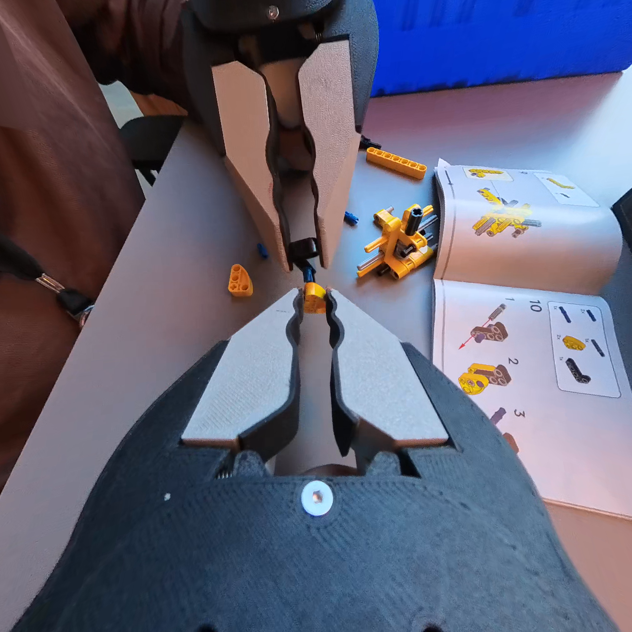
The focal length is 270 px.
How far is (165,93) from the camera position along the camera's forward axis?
0.29 meters

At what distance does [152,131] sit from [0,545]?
43.8 cm

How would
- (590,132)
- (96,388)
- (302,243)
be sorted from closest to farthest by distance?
(302,243), (96,388), (590,132)

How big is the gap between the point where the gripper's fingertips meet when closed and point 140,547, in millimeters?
124

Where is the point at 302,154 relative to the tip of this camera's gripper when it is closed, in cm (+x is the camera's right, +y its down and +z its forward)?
(-0.9, -9.8, 3.2)

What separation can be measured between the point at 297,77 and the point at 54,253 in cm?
21.0

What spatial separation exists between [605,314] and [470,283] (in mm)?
76

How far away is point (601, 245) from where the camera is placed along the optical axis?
15.9 cm

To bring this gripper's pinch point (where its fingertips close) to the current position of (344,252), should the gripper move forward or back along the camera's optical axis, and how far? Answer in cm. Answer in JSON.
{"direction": "forward", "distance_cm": 4.8}

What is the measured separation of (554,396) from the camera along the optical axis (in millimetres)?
146

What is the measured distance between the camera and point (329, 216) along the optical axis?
13.0 centimetres

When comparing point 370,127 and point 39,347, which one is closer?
point 39,347

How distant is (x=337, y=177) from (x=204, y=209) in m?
0.15

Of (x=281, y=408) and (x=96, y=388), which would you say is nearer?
(x=281, y=408)

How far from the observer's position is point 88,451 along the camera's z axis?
15.5 cm

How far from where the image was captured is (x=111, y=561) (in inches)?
1.65

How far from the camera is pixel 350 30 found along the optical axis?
0.398 ft

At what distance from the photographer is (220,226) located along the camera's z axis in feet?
0.73

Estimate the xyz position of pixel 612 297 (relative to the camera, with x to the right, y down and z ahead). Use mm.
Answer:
(189, -12, 169)

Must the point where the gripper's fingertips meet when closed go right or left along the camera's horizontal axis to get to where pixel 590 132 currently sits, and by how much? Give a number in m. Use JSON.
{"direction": "right", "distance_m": 0.241}

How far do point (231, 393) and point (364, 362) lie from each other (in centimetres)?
4.2

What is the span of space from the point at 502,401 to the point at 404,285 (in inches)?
3.51

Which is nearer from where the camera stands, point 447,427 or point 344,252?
point 447,427

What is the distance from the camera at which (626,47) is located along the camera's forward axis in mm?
244

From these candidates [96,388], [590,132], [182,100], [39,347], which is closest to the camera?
[96,388]

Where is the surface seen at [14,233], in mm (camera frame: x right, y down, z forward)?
(-207, -57, 182)

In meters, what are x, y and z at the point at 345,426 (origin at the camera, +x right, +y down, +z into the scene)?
(0.008, 0.030, 0.072)
